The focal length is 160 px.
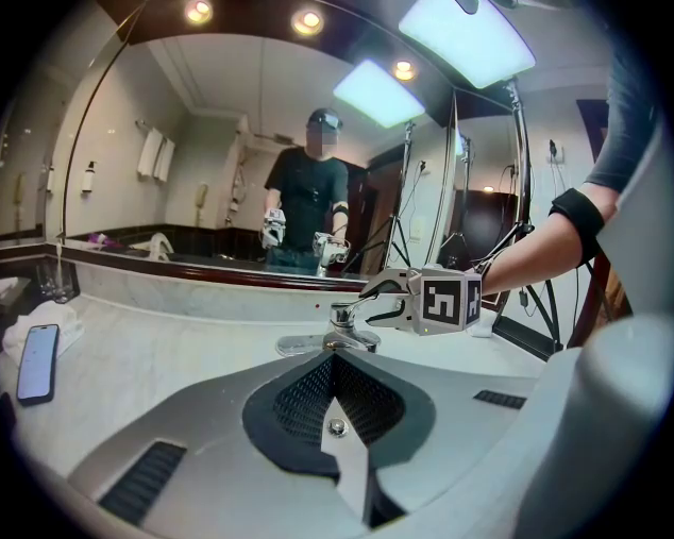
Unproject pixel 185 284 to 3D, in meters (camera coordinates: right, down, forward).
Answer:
(-0.338, 0.034, 0.276)

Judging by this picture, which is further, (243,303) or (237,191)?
(237,191)

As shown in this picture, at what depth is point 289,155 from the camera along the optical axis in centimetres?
86.2

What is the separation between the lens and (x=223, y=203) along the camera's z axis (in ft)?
4.85

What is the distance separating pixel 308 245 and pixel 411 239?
0.70 metres

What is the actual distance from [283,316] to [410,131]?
1120mm

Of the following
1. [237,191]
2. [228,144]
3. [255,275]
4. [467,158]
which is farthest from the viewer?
[237,191]

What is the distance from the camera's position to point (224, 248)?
5.853 ft

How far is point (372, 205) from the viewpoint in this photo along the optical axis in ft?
7.11

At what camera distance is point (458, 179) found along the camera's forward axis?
0.76 metres

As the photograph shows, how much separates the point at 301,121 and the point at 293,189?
1.29 m

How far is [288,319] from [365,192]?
2.12 m

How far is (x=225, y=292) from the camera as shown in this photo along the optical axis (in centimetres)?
32.1

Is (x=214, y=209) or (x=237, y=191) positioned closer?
(x=214, y=209)

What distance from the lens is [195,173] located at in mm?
1094

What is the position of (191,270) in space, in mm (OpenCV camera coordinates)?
(-315, 3, 276)

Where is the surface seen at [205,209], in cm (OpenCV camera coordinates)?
(-130.2, -59.3, 126.6)

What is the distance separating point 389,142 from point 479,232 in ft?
5.12

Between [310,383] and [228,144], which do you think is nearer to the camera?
[310,383]

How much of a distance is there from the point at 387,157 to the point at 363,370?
226.3 cm

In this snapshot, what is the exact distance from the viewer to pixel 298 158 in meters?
0.87

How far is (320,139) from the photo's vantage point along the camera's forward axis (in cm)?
84.9

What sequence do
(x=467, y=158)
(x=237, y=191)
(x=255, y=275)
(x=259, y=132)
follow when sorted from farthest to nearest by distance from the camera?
(x=237, y=191)
(x=259, y=132)
(x=467, y=158)
(x=255, y=275)
